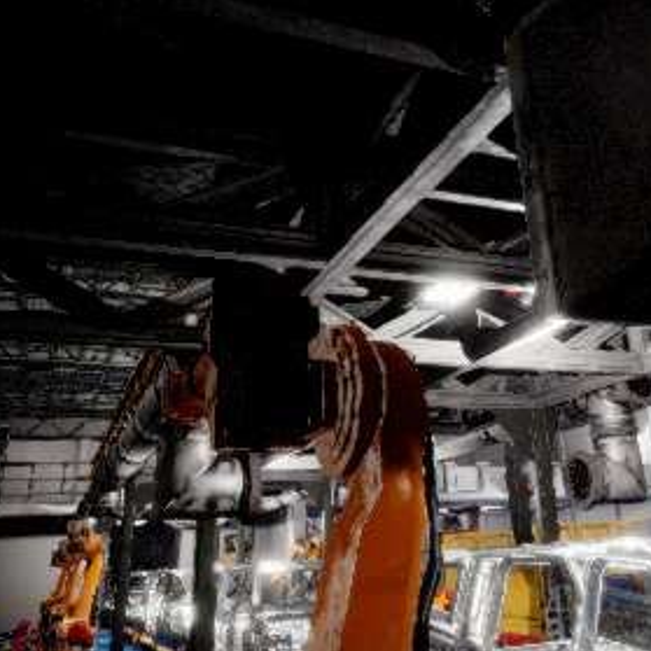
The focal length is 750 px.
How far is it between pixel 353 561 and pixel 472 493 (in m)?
32.3

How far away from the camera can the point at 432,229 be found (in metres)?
4.69

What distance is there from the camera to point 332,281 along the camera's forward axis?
459 cm

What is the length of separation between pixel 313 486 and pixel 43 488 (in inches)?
1043

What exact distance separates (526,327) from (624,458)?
9.67 ft

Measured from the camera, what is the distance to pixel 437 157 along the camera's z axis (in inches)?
122

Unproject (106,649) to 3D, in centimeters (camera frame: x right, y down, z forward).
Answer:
(-560, 841, 2232)

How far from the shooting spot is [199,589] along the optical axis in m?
7.50

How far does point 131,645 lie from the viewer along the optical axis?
23.2 m

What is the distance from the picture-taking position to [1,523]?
100 feet

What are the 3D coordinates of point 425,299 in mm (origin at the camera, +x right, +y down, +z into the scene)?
(904, -251, 6432)

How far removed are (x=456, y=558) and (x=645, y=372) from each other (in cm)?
325

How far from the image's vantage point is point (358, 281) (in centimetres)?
669

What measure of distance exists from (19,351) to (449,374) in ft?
79.1

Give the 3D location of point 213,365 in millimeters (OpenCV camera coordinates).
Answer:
(-301, 96, 2222)

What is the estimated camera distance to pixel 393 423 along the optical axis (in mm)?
1984

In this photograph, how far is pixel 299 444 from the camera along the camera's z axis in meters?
2.17

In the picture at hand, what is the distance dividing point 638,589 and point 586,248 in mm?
15919
